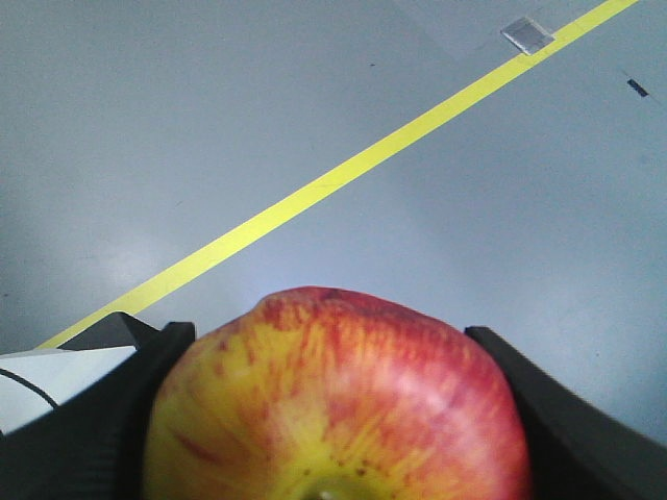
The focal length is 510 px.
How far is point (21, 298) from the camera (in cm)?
110.9
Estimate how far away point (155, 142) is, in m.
1.293
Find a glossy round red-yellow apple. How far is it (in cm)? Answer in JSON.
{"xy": [329, 395], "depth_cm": 7.9}
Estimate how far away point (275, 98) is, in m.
1.373
